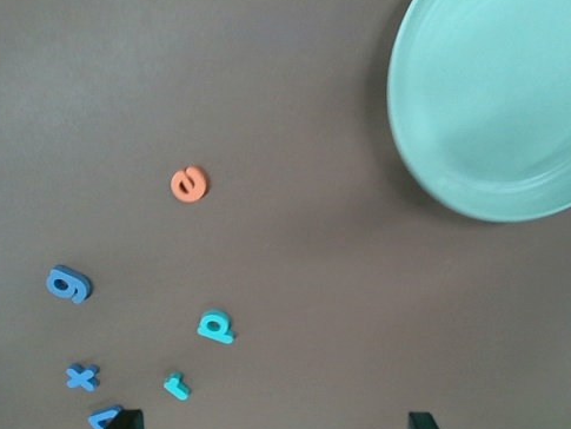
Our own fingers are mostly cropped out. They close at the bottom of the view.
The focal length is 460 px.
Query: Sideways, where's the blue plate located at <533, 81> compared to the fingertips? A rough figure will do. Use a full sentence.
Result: The side-to-side move that centers the gripper on the blue plate located at <533, 81> is 17cm to the right.
